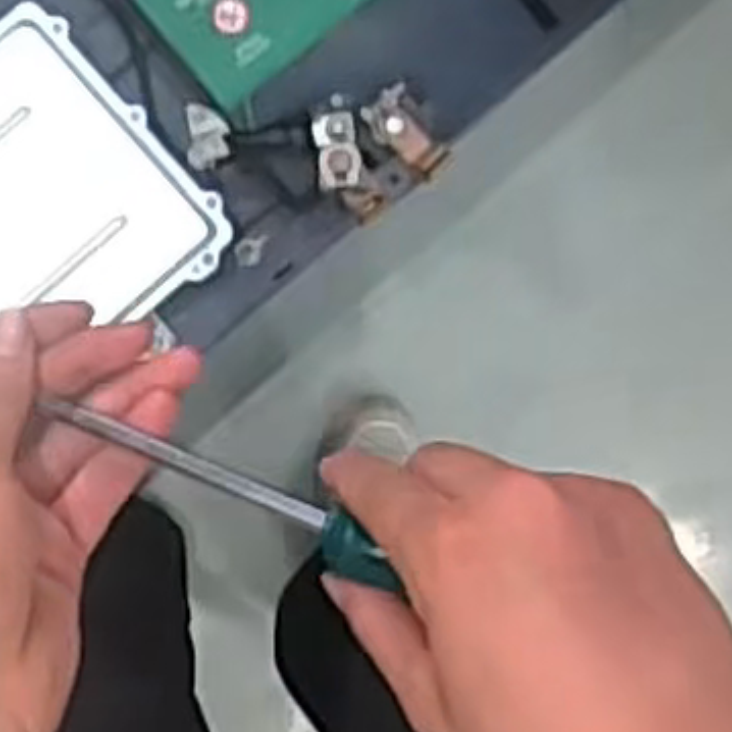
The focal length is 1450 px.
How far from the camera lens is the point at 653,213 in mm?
1373

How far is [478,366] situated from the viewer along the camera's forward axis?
1.38m

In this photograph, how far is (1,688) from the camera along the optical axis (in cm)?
38.1

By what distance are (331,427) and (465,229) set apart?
227 millimetres

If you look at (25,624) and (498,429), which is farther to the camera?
(498,429)

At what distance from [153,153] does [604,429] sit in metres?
0.63

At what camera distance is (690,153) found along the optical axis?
1.36 meters

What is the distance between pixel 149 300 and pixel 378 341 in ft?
1.57

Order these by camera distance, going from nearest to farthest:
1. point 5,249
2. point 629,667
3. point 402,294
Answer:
point 629,667 → point 5,249 → point 402,294

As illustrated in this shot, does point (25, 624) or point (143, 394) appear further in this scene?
point (143, 394)

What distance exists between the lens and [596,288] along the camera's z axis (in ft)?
4.52

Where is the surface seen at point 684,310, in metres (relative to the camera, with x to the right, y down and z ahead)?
(0.307, -0.054, 1.401)

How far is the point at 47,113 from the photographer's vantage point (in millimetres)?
894

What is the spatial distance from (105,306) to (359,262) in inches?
19.23

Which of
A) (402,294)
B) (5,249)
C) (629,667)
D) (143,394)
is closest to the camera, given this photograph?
(629,667)

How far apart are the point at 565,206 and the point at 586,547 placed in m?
1.02

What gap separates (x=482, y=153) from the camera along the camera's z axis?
1350 millimetres

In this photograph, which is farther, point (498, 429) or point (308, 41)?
point (498, 429)

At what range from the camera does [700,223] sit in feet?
4.53

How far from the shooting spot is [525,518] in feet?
1.18

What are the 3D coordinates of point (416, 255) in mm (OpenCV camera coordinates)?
(49, -105, 1371)

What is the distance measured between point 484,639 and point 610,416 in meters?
1.05

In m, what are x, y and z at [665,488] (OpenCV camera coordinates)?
(0.297, 0.119, 1.451)
